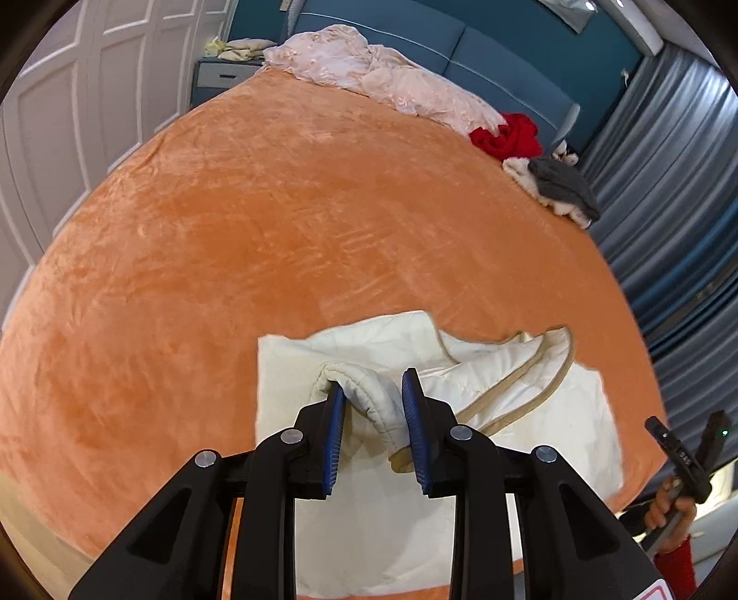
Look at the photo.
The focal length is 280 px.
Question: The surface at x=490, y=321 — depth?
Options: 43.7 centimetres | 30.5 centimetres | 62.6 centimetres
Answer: 43.7 centimetres

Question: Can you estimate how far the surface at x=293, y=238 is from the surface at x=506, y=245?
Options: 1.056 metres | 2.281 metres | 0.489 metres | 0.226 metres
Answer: 0.489 metres

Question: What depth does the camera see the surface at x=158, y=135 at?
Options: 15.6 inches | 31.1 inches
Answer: 15.6 inches

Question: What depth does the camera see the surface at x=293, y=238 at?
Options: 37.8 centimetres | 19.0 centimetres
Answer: 37.8 centimetres

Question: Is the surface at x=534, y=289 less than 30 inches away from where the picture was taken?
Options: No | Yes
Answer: Yes

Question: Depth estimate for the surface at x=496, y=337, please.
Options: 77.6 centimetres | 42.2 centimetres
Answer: 42.2 centimetres

